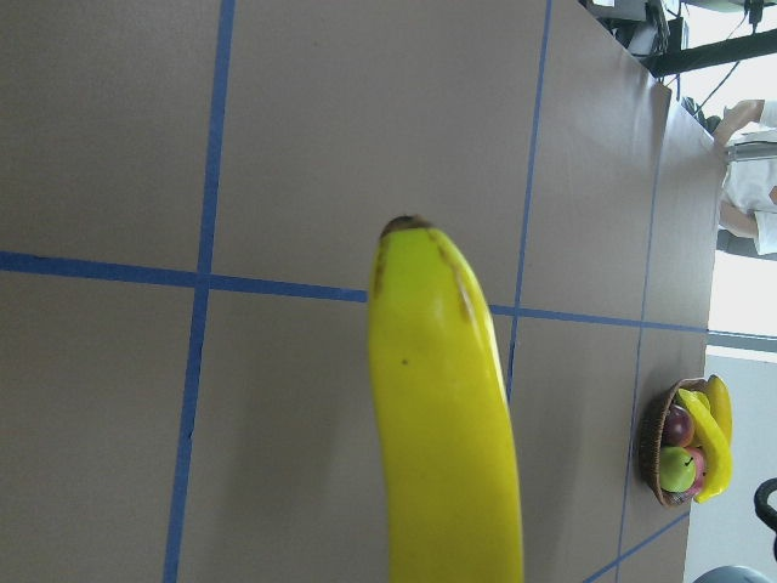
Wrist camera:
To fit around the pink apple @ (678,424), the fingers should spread 4.8 cm.
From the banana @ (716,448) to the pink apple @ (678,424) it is 10.4 cm.
